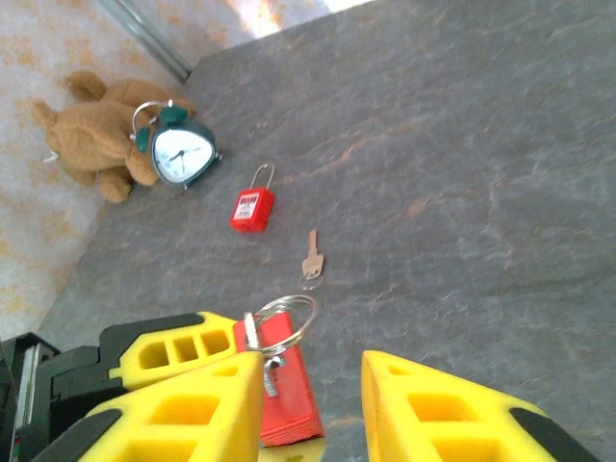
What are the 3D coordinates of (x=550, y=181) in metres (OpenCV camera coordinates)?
(0.177, -0.034, 0.277)

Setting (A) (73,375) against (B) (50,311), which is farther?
(B) (50,311)

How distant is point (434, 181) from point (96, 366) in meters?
0.28

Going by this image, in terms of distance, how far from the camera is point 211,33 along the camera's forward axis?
0.70 meters

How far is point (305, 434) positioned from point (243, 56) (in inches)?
26.42

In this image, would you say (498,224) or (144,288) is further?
(144,288)

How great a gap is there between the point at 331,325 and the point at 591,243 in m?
0.19

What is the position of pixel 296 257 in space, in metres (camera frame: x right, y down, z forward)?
(-0.015, 0.029, 0.368)

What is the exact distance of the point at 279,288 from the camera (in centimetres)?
36.1

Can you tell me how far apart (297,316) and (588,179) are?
247 millimetres

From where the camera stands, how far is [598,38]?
315mm

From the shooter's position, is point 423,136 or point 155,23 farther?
point 155,23

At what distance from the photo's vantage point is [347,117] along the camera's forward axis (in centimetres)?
43.1

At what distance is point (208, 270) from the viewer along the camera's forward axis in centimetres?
42.8

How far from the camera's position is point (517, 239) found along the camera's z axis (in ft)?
0.88

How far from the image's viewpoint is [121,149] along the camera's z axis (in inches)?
21.63

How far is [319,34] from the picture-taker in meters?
0.56
